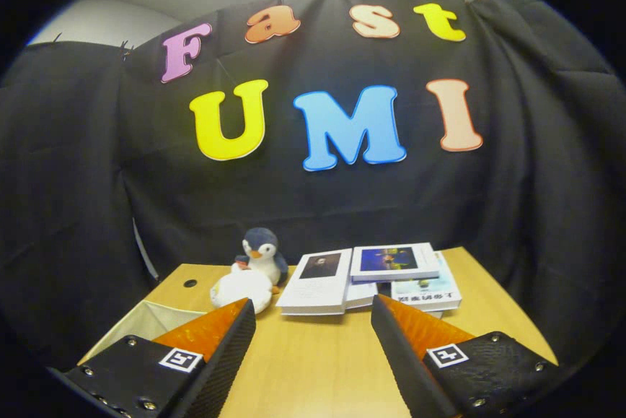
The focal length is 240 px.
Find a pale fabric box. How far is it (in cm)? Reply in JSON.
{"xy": [152, 318], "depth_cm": 39.0}
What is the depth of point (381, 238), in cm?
83.8
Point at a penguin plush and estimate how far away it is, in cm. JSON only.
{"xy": [265, 260], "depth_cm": 66.2}
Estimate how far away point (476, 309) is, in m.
0.43
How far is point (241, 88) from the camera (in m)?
0.73
